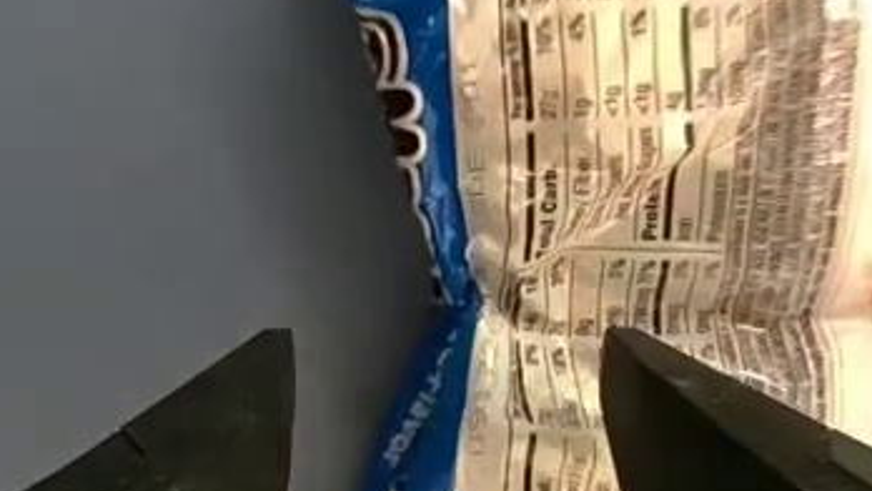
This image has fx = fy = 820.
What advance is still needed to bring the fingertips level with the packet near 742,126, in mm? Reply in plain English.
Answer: Depth-wise, along the approach, the packet near 742,126 lies in front of the fingers by 15 mm.
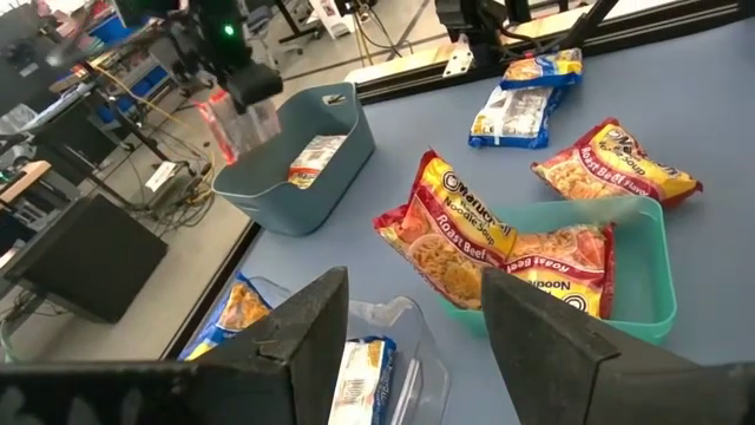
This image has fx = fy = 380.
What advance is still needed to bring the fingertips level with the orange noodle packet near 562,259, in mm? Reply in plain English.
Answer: Depth-wise, along the approach, the orange noodle packet near 562,259 lies in front of the fingers by 229 mm.
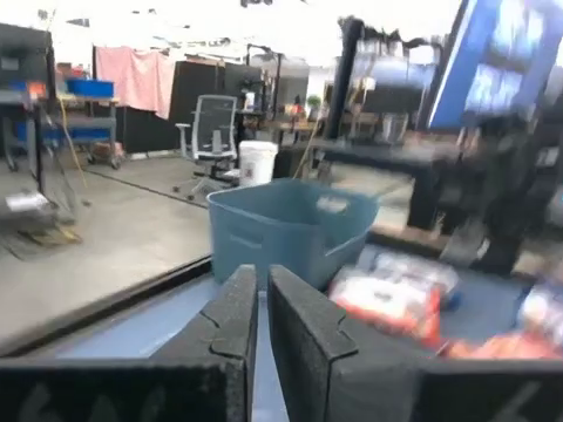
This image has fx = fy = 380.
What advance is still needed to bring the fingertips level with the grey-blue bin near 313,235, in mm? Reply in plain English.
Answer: Depth-wise, along the approach, the grey-blue bin near 313,235 lies in front of the fingers by 327 mm.
